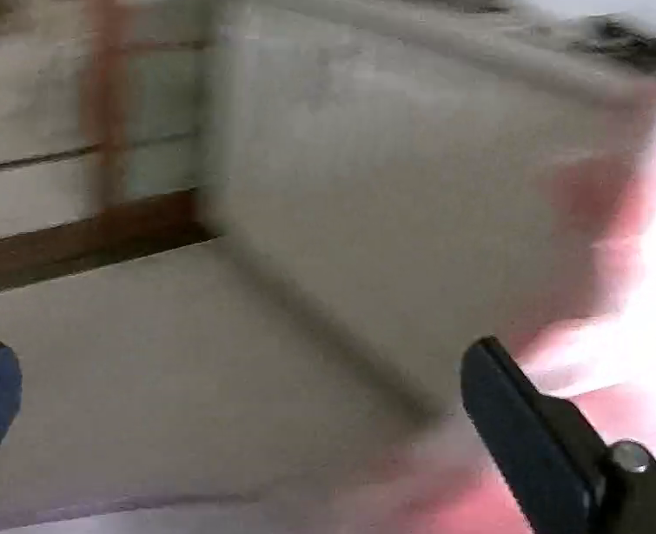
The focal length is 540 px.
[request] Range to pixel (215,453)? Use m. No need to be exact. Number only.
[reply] 0.96
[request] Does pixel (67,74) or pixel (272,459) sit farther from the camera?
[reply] pixel (67,74)
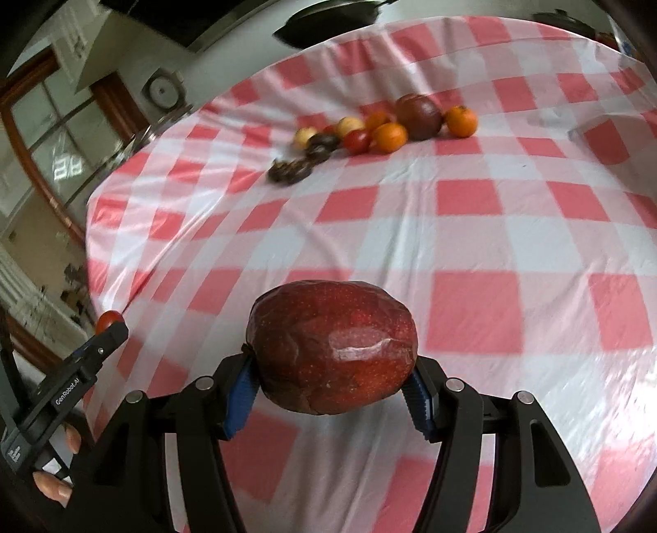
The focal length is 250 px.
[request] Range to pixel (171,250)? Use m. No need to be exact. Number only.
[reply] 0.36
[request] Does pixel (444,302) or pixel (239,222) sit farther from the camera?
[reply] pixel (239,222)
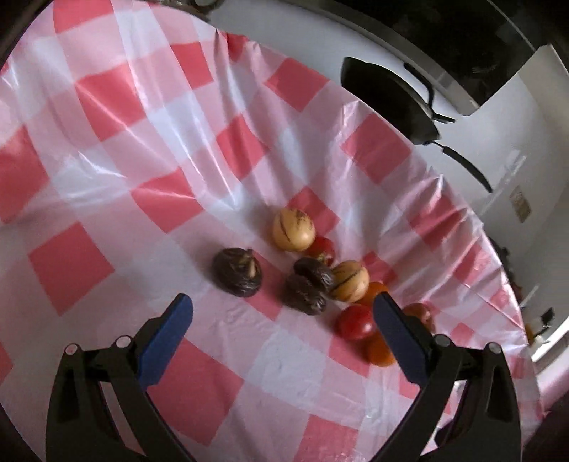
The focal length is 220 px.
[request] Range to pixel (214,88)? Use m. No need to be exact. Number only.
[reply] 0.19
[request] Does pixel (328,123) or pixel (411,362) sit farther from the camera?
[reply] pixel (328,123)
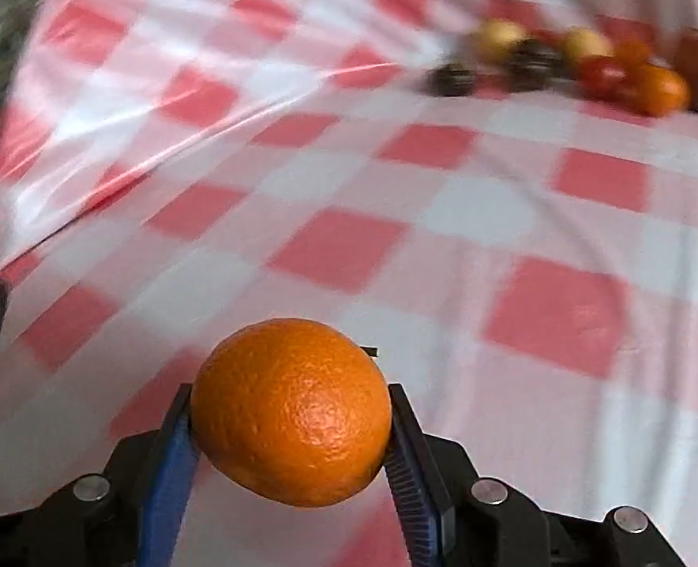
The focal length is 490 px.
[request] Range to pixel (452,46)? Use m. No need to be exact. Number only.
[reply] 0.43
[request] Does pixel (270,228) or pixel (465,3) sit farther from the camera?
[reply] pixel (465,3)
